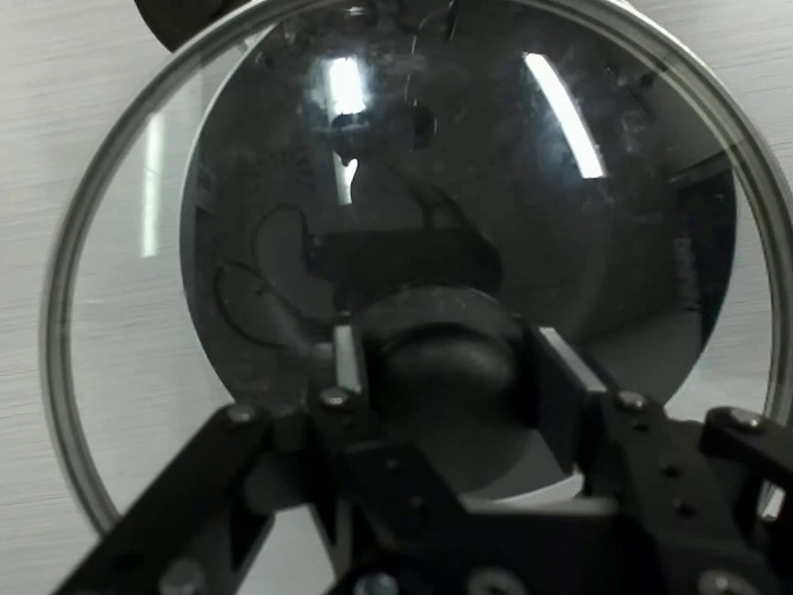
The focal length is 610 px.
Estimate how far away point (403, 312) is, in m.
0.164
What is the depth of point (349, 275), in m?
0.205
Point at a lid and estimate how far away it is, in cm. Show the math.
Pixel: (496, 147)
Edges: (47, 286), (780, 175)
Size in the image = sqrt((780 - 47)**2 + (286 - 175)**2) = 741 px
Real size ~ 24.3 cm
Depth = focal length * real size / size in the image = 610 * 24.3 / 741 = 20.0 cm
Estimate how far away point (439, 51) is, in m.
0.193
